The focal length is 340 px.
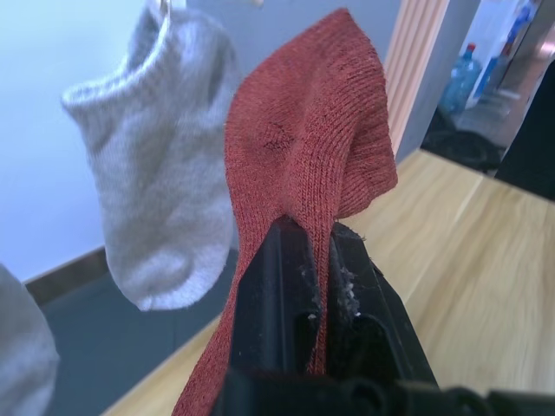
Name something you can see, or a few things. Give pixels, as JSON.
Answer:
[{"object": "light grey sock", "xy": [157, 146]}]

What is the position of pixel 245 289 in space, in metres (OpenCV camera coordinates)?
(-0.006, 0.016, 0.068)

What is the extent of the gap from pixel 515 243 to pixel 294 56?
1.056 feet

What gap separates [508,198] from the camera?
382 mm

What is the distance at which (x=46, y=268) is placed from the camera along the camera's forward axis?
86.6 cm

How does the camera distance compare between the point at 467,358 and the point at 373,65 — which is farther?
the point at 467,358

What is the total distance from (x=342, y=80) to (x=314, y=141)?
19mm

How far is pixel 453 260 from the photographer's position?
0.304 meters

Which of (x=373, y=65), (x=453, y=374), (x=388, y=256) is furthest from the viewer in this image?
(x=388, y=256)

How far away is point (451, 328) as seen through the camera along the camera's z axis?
0.821ft

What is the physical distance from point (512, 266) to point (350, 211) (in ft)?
0.907

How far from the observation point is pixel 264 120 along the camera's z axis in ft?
0.360

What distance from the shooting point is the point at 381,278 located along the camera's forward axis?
0.075 metres

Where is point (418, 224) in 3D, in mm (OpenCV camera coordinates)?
(143, 15, 343)

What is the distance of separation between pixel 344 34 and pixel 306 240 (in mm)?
62

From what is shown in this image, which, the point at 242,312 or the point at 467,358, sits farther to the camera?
the point at 467,358

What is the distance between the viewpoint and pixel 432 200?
37.5 cm

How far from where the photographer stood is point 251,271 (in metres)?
0.071
